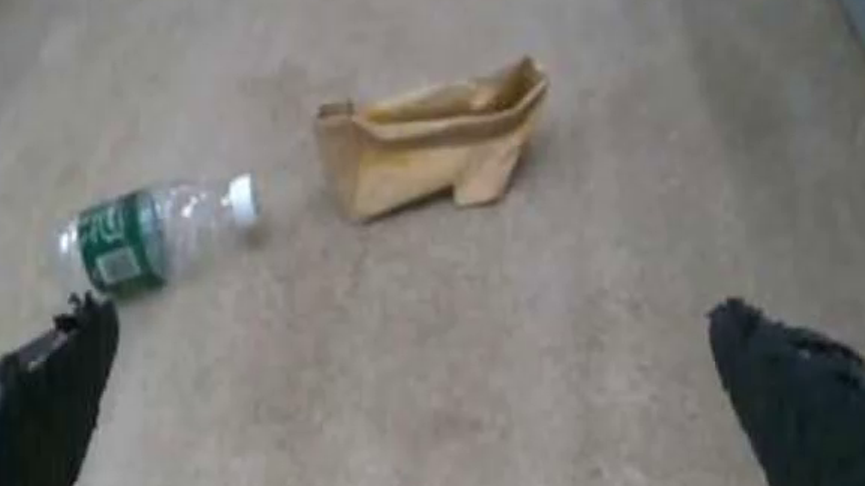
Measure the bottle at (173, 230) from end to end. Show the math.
Physical size ~ 18.1 cm
Endpoints: (59, 268), (261, 201)
Size in pixels = sqrt((261 - 59)**2 + (268 - 201)**2) = 213 px
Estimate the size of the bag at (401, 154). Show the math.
Physical size ~ 17.1 cm
Endpoints: (325, 173), (534, 124)
Size in pixels = sqrt((534 - 325)**2 + (173 - 124)**2) = 215 px
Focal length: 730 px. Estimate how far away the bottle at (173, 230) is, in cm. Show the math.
Depth = focal length * physical size / size in pixels = 730 * 18.1 / 213 = 62.0 cm
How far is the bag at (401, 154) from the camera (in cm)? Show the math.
Depth = focal length * physical size / size in pixels = 730 * 17.1 / 215 = 58.1 cm
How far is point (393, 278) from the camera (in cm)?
57.1
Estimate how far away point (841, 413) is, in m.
0.093
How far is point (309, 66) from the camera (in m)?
0.787
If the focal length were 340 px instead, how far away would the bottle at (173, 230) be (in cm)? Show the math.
Depth = focal length * physical size / size in pixels = 340 * 18.1 / 213 = 28.9 cm
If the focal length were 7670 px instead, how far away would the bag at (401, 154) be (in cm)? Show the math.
Depth = focal length * physical size / size in pixels = 7670 * 17.1 / 215 = 610.0 cm
